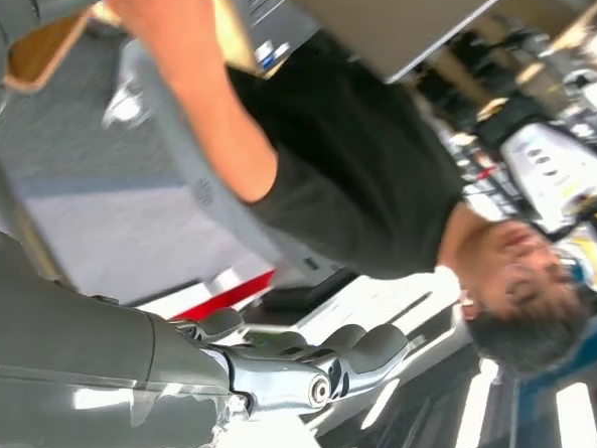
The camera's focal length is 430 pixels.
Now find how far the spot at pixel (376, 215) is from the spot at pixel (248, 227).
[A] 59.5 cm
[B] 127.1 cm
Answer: [A] 59.5 cm
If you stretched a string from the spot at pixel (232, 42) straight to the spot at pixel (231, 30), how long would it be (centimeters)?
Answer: 1.8 cm
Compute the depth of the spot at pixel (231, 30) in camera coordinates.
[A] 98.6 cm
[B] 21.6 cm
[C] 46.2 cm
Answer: [C] 46.2 cm
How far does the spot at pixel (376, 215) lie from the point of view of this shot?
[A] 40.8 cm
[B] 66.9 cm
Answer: [B] 66.9 cm
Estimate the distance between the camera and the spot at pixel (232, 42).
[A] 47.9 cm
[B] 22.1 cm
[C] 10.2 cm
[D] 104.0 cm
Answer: [A] 47.9 cm
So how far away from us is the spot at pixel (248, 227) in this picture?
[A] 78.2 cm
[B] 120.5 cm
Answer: [B] 120.5 cm
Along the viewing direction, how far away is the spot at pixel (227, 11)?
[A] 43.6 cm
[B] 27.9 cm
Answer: [A] 43.6 cm
